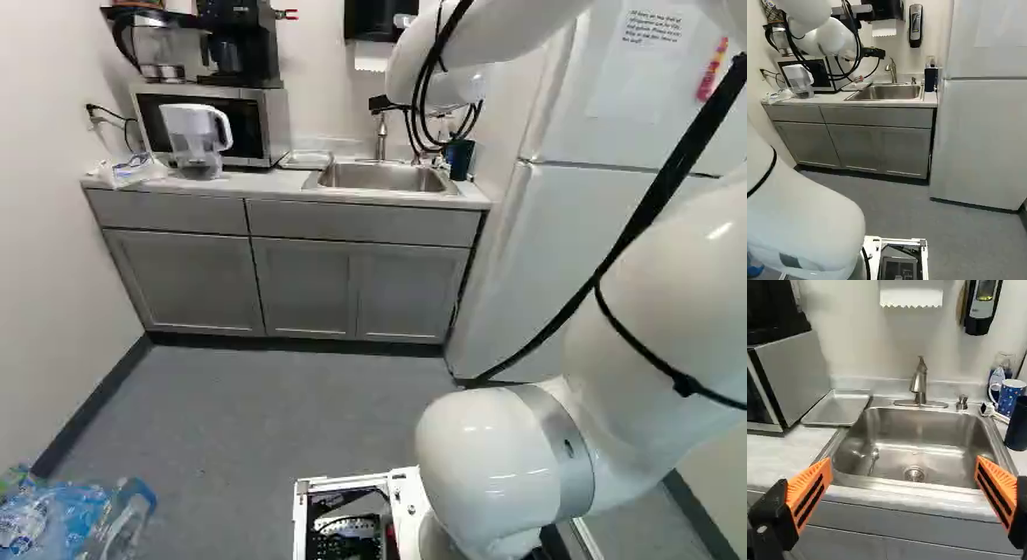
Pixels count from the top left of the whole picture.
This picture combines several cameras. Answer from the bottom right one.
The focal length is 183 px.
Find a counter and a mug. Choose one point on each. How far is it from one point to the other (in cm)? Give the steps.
Counter: at (764, 458), depth ~ 59.6 cm
Mug: at (1010, 395), depth ~ 72.0 cm
Offset across the image ~ 90.8 cm
Depth offset = 72.0 - 59.6 = 12.4 cm
Distance = sqrt(offset across the image**2 + depth offset**2) = sqrt(90.8**2 + 12.4**2) = 91.6 cm
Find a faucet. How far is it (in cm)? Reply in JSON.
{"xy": [920, 383], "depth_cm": 62.6}
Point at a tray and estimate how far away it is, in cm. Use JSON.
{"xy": [836, 409], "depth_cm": 84.4}
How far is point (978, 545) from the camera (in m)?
0.535
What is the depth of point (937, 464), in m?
0.845
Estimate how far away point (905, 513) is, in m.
0.485
